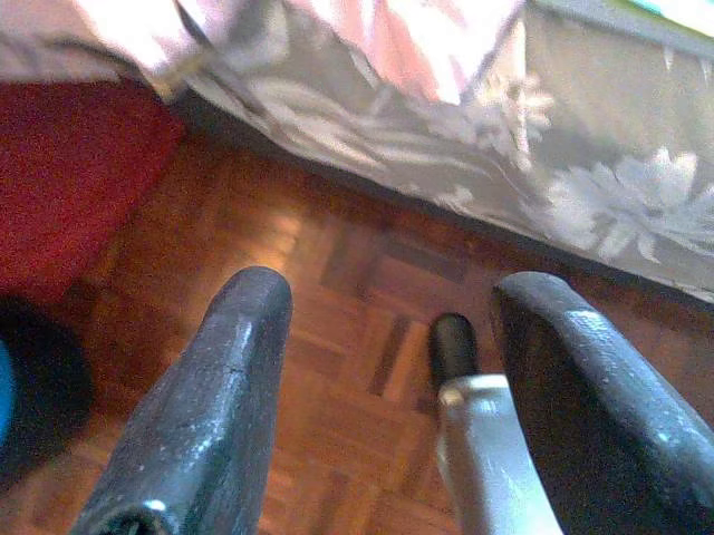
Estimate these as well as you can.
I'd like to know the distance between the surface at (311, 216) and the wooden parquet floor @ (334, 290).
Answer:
11.9 cm
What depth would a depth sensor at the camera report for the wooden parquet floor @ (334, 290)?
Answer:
69.0 cm
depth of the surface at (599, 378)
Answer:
6.2 cm
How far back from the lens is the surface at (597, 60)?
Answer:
26.3 cm
